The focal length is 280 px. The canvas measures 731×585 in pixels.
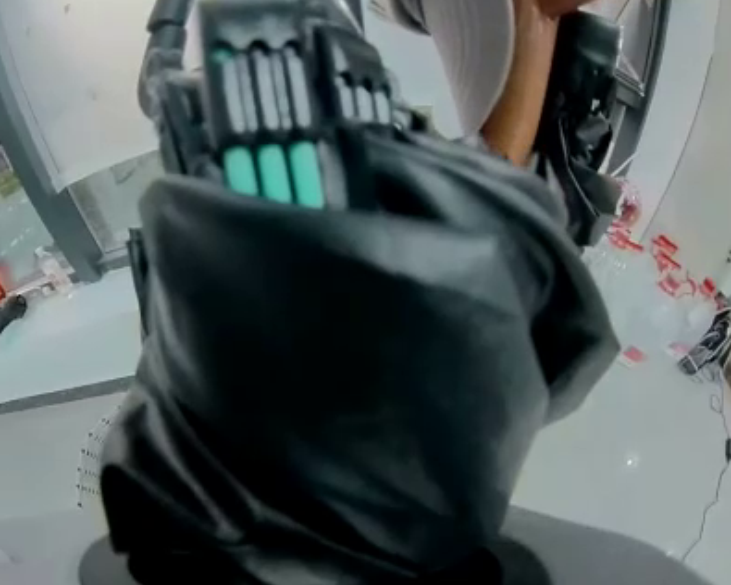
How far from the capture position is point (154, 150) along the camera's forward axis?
780 millimetres

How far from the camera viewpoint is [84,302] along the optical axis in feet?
2.28

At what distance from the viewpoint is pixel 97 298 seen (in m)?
0.71

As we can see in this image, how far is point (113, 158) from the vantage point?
0.69m

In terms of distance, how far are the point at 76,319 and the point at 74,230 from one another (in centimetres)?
34.2

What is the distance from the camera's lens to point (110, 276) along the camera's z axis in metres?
0.80

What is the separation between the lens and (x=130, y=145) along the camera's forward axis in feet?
2.27

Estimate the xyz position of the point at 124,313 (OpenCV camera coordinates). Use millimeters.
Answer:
(-740, 37, 677)

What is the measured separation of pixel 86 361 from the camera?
697 mm

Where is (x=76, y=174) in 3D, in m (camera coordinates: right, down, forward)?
(-0.950, -0.466, 0.647)

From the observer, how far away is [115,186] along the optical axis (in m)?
0.78

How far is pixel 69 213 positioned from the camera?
0.68m

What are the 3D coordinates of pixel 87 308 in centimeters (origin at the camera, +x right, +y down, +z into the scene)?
(-93.3, 1.0, 67.8)
